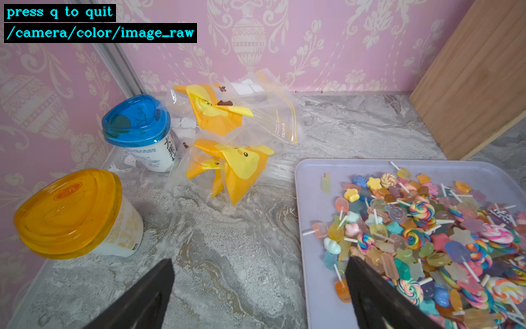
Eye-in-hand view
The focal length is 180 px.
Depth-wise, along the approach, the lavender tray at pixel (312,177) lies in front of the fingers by 0.231 m.
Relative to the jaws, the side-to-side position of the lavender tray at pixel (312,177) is 0.097 m to the right.
